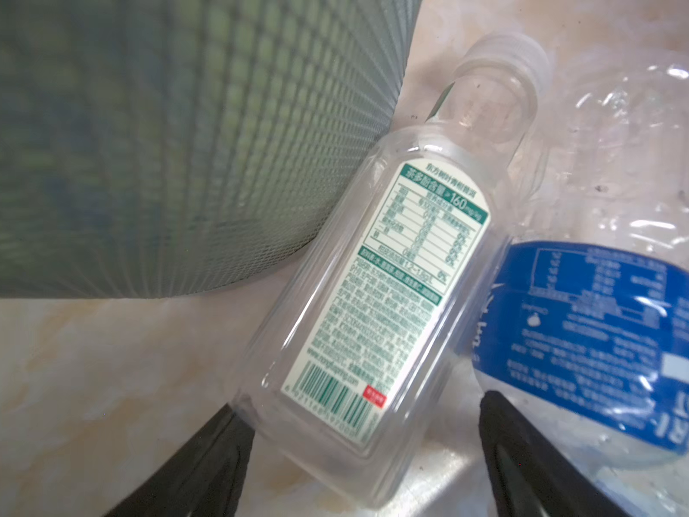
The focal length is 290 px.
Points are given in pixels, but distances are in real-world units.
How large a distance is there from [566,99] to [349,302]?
0.17 meters

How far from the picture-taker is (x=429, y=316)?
0.257 ft

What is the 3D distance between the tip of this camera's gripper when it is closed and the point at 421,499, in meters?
0.06

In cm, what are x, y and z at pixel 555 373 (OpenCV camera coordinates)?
(6.1, 3.1, 7.9)

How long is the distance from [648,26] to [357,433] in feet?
0.87

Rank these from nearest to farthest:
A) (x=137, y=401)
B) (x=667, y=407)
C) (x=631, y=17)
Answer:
(x=667, y=407), (x=137, y=401), (x=631, y=17)

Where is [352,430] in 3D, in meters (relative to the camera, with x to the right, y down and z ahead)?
(0.002, 0.041, 0.075)

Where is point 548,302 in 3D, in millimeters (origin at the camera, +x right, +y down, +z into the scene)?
(64, 13, 85)

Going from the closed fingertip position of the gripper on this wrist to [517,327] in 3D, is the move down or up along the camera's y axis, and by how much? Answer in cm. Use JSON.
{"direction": "up", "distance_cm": 2.6}

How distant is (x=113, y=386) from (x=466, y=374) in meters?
0.16

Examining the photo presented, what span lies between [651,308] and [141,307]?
19.0 cm

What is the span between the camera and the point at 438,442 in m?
0.13

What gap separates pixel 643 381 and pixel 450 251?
0.191ft

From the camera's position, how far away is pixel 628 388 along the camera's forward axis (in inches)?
2.80

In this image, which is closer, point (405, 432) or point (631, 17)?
point (405, 432)

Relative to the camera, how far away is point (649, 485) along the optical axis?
0.12m

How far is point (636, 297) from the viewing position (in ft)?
0.25

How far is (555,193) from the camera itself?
142 mm

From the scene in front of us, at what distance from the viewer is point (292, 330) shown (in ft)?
0.26

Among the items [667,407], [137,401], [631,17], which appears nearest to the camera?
[667,407]

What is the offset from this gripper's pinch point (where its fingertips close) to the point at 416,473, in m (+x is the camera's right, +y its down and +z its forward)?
(0.025, 0.039, 0.030)

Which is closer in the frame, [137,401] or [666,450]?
[666,450]

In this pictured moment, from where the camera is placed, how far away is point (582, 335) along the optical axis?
0.256 feet

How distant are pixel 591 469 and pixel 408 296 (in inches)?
3.81

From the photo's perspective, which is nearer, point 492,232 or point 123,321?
point 492,232

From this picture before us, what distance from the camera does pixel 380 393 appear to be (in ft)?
0.25

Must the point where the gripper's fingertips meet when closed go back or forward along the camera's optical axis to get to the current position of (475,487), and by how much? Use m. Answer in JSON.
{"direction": "forward", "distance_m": 0.028}
